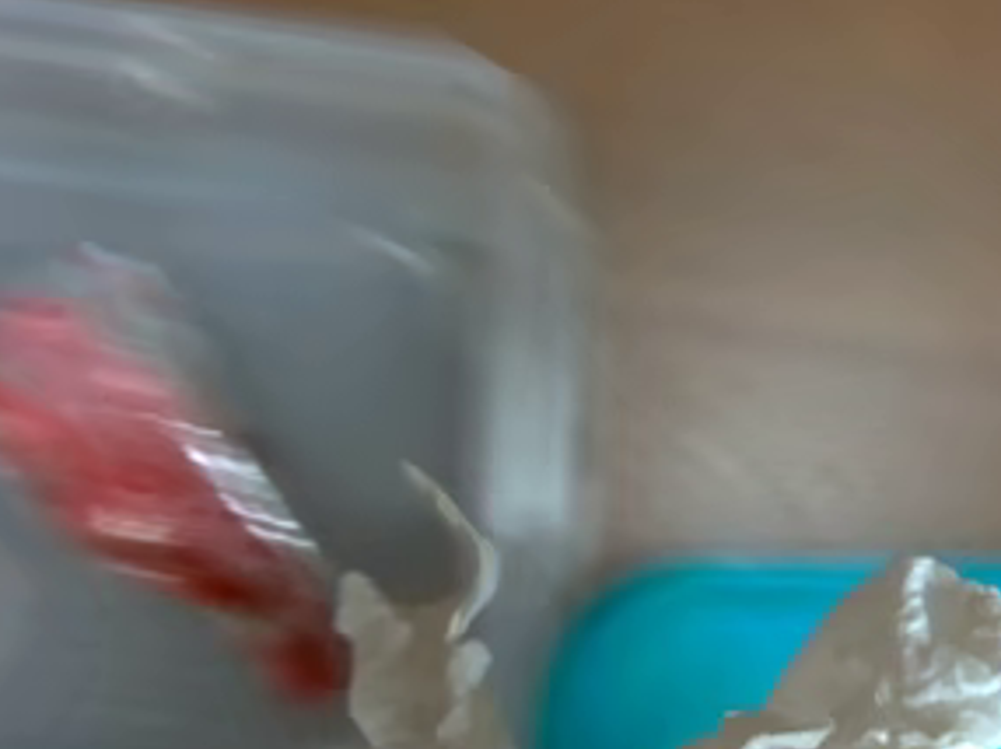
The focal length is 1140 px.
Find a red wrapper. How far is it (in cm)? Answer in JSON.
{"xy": [120, 481], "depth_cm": 29.7}
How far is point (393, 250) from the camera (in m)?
0.32
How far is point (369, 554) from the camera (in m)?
0.32
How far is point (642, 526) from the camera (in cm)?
32.8
